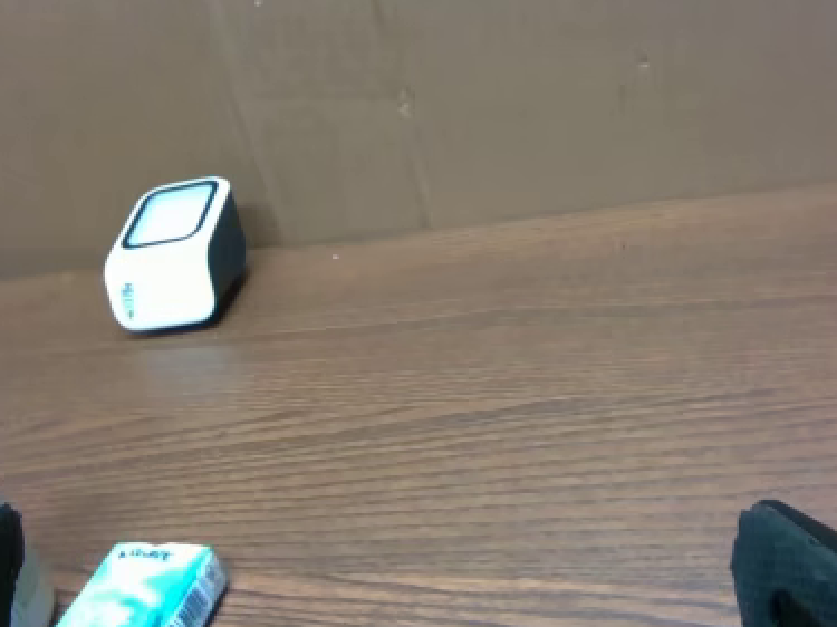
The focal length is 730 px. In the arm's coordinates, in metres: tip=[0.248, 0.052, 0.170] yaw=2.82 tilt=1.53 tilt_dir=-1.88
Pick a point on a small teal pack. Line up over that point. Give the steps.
Small teal pack: pixel (137, 616)
Spot straight below the gripper: below the picture
Gap right in the picture ≈ -0.143 m
Gap up in the picture ≈ 0.129 m
Picture right, in the arm's axes = (cos(yaw), sin(yaw)) = (cos(2.82), sin(2.82)) = (-0.949, 0.316)
Picture up, in the arm's axes = (-sin(yaw), cos(yaw)) = (-0.316, -0.949)
Move = gap right × picture right + gap up × picture up = -0.143 × (-0.949, 0.316) + 0.129 × (-0.316, -0.949) = (0.095, -0.168) m
Target = tip + move = (0.248, 0.052) + (0.095, -0.168) = (0.343, -0.116) m
Length of the move = √(0.095² + (-0.168)²) = 0.193 m
Lined up before moving (within 0.02 m)? 0.193 ≥ 0.02, so no
